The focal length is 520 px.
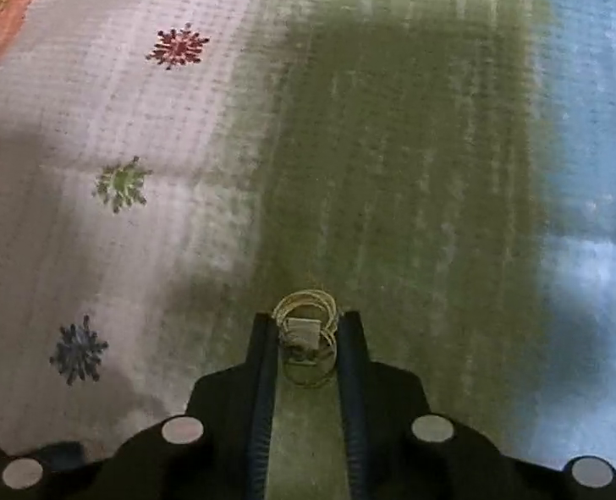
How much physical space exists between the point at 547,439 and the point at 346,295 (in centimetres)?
7.0

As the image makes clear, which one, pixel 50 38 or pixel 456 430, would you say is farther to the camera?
pixel 50 38

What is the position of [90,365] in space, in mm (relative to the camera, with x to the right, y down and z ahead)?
(-68, 37, 152)

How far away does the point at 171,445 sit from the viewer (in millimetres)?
77

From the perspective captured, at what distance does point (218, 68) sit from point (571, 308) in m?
0.14

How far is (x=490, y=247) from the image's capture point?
0.14m

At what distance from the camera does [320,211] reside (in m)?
0.15

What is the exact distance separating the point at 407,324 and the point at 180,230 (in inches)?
2.93

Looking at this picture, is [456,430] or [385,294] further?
[385,294]

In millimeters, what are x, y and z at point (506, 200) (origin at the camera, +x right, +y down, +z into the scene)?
(58, -14, 144)

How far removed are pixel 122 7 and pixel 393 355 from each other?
17.4cm

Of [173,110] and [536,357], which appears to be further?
[173,110]

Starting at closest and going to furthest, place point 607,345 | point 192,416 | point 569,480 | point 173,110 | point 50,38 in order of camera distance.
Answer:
point 569,480 → point 192,416 → point 607,345 → point 173,110 → point 50,38

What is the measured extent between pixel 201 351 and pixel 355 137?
8.0cm

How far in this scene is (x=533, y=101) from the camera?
0.494ft

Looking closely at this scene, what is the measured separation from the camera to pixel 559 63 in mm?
152

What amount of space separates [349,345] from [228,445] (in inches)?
1.48

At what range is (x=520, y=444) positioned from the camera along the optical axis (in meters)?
0.12

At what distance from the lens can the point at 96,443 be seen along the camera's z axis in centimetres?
14.4

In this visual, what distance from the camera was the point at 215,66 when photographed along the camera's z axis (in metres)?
0.17

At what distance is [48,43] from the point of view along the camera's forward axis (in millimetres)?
195

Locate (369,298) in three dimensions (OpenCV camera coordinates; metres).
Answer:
(0.017, 0.013, 0.144)

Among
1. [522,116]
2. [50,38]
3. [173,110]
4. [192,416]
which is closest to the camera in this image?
[192,416]
